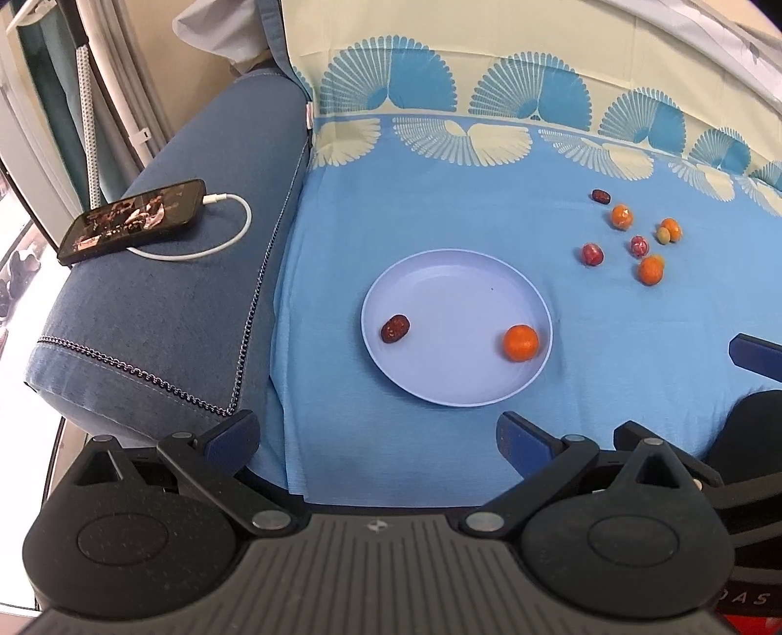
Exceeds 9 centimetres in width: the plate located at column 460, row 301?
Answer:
yes
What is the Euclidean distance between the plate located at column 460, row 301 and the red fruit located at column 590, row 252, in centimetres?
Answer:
20.2 centimetres
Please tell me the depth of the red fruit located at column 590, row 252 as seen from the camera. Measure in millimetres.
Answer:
418 millimetres
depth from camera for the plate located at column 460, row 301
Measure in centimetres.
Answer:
40.4 centimetres
